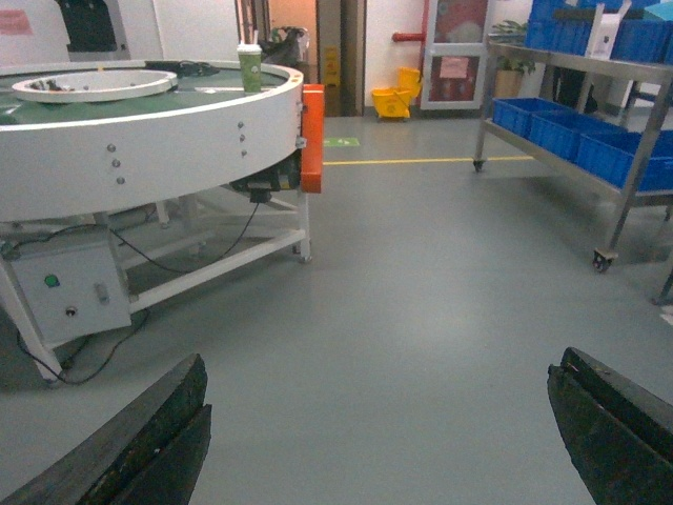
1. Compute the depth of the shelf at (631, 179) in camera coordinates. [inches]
roughly 71.7 in
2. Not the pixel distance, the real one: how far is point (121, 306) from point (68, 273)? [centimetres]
roughly 19.1 cm
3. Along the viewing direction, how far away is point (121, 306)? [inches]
roughly 54.7 in
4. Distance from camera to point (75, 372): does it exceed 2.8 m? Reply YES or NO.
NO
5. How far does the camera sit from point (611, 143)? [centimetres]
roughly 223.9 cm
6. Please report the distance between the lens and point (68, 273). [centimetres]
roughly 126.7 cm
